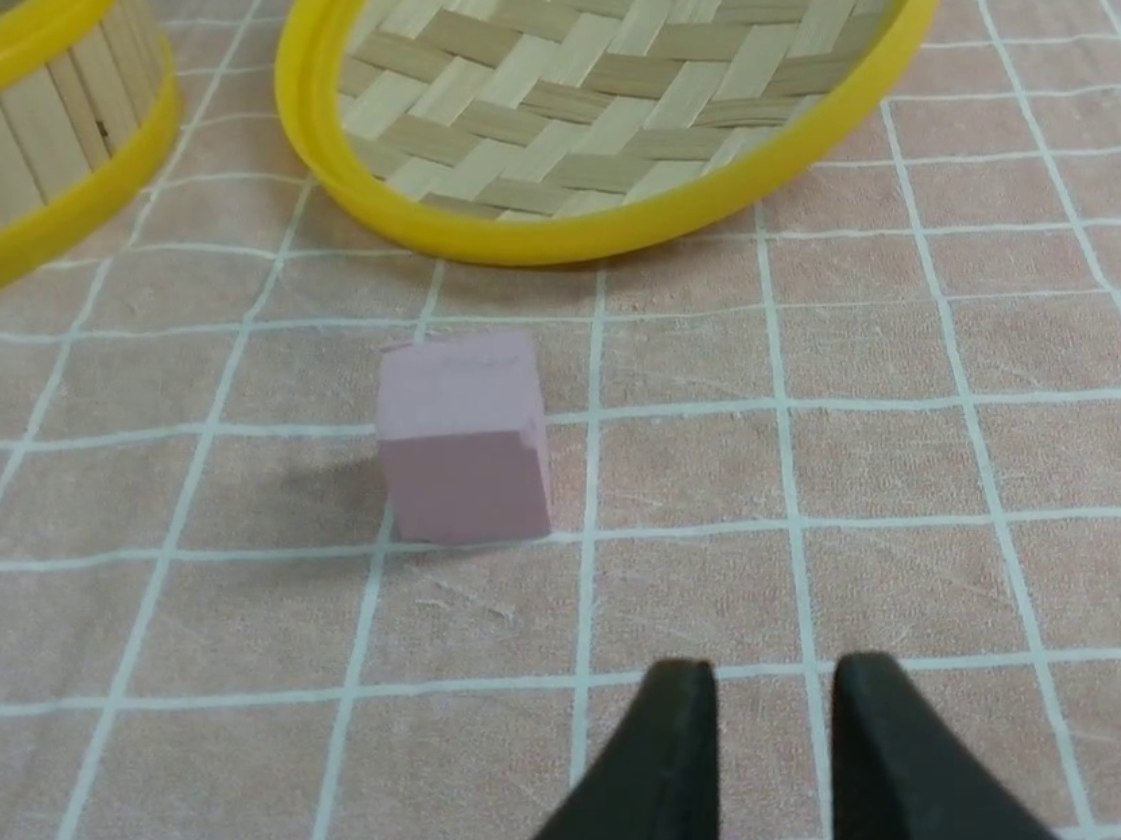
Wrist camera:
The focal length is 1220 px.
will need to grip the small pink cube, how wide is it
0.035 metres
